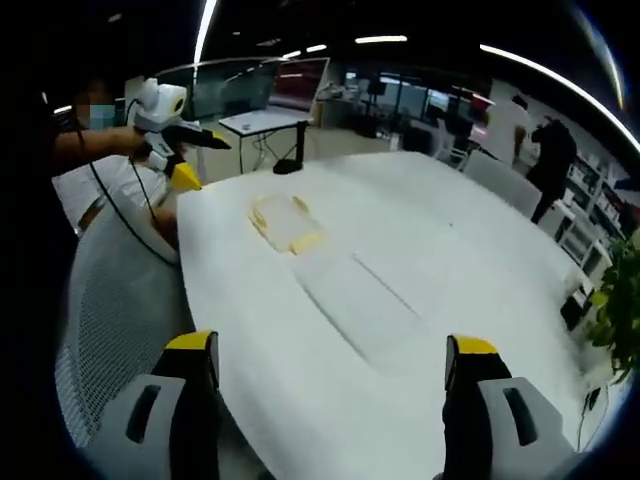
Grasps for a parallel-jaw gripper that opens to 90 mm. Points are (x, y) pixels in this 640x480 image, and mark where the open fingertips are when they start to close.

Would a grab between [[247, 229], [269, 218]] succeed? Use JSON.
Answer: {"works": true}

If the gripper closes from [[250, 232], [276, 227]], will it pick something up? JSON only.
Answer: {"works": true}

